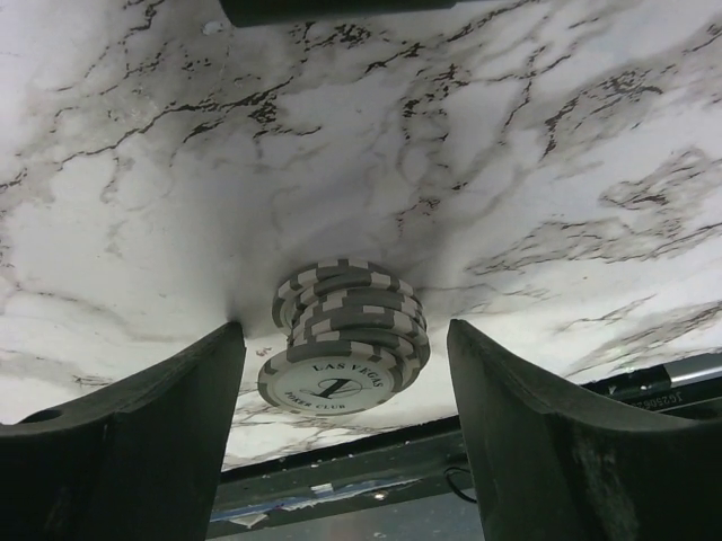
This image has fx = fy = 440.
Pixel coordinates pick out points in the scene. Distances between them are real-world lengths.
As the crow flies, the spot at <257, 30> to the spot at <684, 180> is 11 cm.
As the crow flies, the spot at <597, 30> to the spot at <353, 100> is 5 cm.
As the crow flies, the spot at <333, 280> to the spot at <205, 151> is 5 cm.
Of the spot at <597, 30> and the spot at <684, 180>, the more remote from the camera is the spot at <684, 180>.
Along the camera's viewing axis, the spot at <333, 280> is 12 cm out.
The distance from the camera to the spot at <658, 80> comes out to 9 cm.
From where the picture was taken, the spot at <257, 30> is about 8 cm away.
